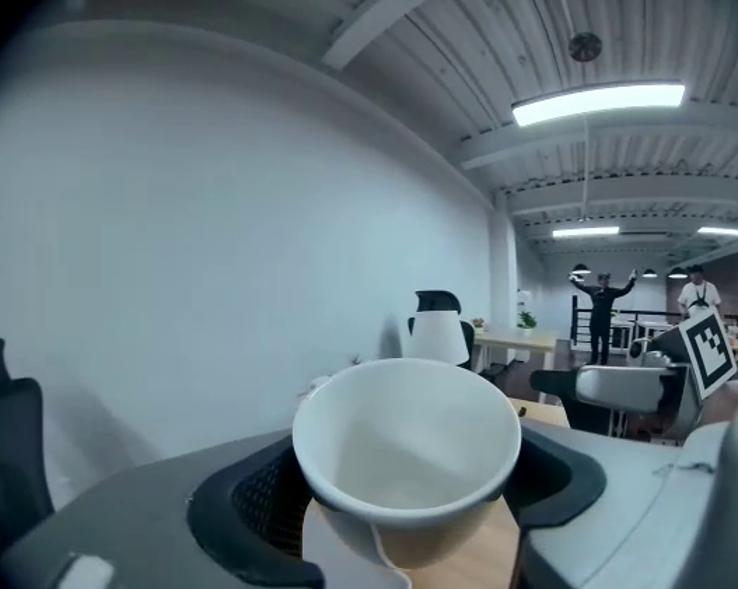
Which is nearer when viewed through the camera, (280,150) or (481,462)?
(481,462)

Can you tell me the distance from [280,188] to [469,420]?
1214 millimetres

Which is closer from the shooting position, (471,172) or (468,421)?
(468,421)

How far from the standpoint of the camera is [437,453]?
8.6 centimetres

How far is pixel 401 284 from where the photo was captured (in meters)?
1.543

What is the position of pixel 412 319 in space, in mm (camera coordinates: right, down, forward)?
(295, 172, 1410)

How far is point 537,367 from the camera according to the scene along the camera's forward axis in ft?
8.156

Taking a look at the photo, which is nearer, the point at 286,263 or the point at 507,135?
the point at 286,263

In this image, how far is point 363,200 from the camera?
4.383ft

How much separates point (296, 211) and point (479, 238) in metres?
2.320

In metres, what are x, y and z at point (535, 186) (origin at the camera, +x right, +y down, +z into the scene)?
(2.381, -1.668, 2.384)

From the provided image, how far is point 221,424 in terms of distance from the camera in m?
0.802

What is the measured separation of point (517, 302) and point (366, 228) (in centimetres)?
302.1

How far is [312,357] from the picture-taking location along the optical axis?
1.114m

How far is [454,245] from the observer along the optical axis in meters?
2.052

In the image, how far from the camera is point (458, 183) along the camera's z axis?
84.93 inches

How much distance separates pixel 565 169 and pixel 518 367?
2.893 meters
